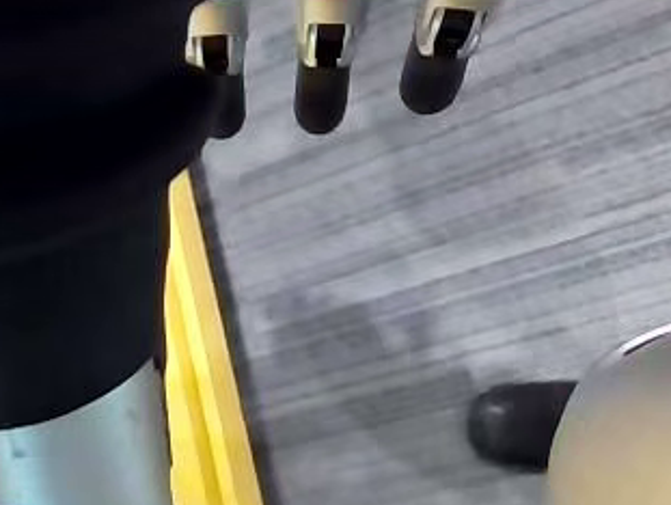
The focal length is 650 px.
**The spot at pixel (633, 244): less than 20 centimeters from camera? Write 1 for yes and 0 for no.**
0

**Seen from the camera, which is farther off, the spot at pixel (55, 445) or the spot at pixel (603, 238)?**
the spot at pixel (603, 238)

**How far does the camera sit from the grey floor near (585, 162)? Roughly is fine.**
63 centimeters

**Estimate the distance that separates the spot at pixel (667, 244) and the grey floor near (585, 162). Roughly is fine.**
10 centimeters

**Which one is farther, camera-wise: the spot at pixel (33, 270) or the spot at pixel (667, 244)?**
the spot at pixel (667, 244)

